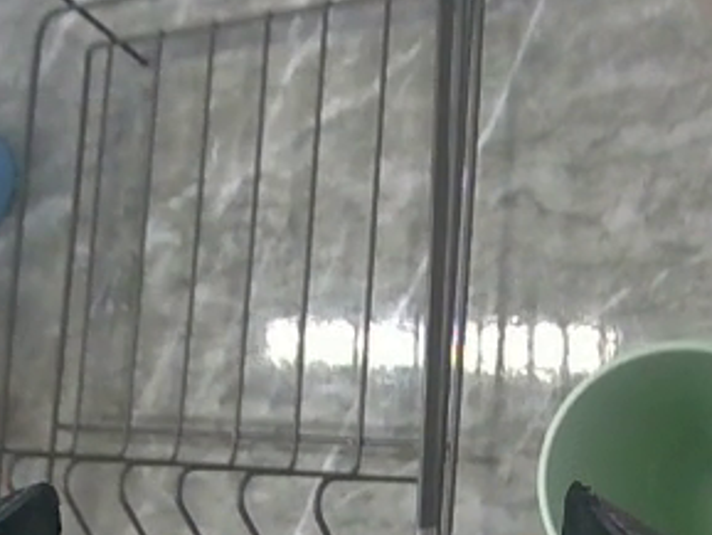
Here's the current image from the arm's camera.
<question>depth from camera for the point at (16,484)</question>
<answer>0.498 metres</answer>
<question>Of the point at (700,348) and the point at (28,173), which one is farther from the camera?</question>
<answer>The point at (28,173)</answer>
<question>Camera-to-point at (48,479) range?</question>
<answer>0.488 metres</answer>
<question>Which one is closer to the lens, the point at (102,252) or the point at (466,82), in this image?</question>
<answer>The point at (466,82)</answer>
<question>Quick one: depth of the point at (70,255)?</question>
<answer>0.510 metres</answer>
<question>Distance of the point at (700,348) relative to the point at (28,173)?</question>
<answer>0.395 metres</answer>
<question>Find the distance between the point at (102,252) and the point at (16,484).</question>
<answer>0.131 metres</answer>
